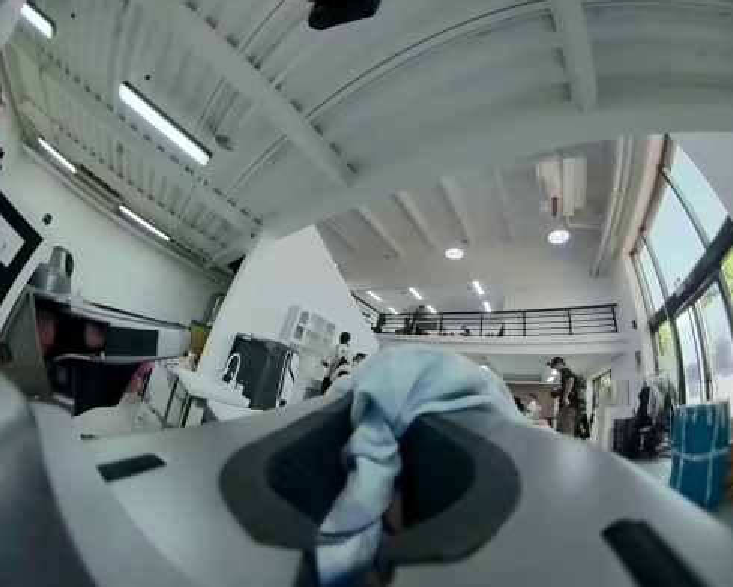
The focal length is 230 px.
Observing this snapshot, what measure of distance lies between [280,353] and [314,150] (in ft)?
6.862

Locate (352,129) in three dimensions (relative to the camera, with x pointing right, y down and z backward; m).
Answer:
(-0.128, -1.329, -1.599)

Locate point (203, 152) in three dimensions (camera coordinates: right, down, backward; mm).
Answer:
(-1559, -1312, -1679)

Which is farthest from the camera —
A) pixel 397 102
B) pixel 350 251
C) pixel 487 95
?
pixel 350 251

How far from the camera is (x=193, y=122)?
65.23 inches

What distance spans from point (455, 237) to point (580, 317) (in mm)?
4520

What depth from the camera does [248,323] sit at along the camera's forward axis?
2.724 meters

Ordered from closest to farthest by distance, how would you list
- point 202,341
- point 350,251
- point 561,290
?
1. point 202,341
2. point 561,290
3. point 350,251

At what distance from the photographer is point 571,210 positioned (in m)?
3.984

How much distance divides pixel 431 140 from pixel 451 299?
632.3 centimetres

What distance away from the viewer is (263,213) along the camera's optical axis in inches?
116.32

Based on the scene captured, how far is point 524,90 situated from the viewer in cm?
96.1

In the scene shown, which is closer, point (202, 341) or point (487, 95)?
point (487, 95)

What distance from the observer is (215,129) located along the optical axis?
5.709 ft

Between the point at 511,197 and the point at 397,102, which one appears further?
the point at 511,197

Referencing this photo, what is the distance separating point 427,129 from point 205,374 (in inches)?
128.65

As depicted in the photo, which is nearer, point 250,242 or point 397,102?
point 397,102

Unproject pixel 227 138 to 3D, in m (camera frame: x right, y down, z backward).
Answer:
(-1.159, -1.256, -1.487)

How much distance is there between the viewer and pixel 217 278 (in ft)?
16.580

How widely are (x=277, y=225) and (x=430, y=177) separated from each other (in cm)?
202.1

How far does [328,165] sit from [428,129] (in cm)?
88.1

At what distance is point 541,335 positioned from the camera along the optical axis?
5131mm

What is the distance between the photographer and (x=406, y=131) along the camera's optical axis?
4.959 ft
